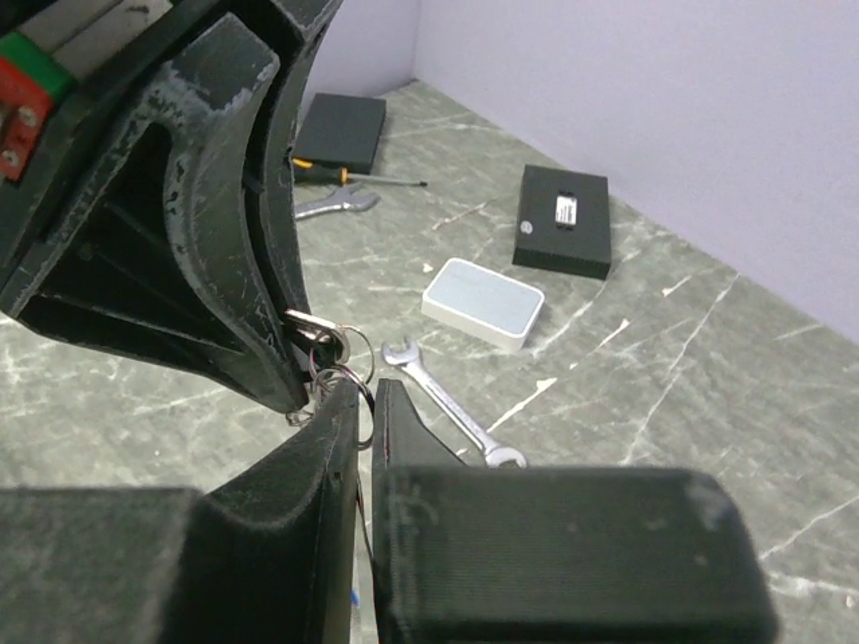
Tell me how wide the black box at (563, 244) is. Answer: roughly 9.9 cm
Which sits closer to the camera, the black box at (563, 244) or the silver wrench at (404, 358), in this frame? Answer: Going with the silver wrench.
